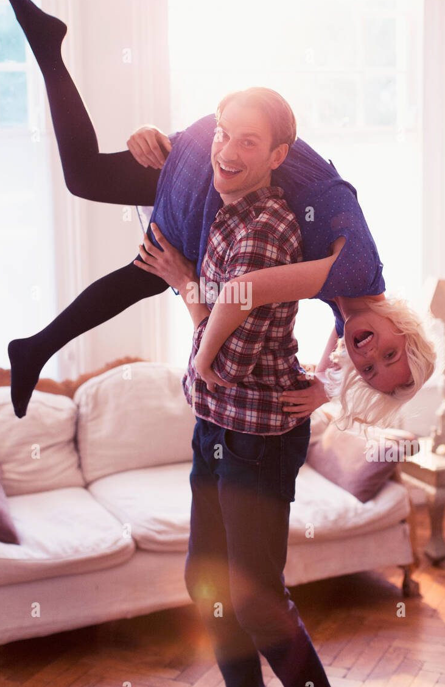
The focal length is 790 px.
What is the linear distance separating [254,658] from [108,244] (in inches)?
92.5

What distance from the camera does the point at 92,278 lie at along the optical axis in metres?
3.95

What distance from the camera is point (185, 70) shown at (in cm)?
402

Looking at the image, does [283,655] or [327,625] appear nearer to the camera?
[283,655]

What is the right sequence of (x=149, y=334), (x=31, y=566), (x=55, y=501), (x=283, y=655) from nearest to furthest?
(x=283, y=655) < (x=31, y=566) < (x=55, y=501) < (x=149, y=334)

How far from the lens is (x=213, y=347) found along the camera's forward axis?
1734mm

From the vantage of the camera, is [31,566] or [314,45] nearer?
[31,566]

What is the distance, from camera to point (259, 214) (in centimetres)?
173

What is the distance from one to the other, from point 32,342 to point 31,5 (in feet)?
2.77

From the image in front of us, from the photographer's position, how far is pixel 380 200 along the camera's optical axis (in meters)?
4.50

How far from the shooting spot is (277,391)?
6.26ft

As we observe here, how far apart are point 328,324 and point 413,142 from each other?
116 cm

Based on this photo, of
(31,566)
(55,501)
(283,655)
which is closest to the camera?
(283,655)

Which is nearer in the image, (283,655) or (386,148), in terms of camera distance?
(283,655)

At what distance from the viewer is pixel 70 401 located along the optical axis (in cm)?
377

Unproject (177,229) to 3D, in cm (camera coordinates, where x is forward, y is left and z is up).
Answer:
(190, 11, 27)

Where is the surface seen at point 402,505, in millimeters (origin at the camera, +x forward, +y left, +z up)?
(3534, -797, -717)

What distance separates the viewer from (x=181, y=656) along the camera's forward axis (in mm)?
3103

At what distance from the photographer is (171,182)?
1.87 metres

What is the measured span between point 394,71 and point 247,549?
3344mm

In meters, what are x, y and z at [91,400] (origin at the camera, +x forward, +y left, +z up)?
(3.73, 0.62, -0.27)

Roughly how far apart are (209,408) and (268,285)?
44cm

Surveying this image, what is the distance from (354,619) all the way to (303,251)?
219cm
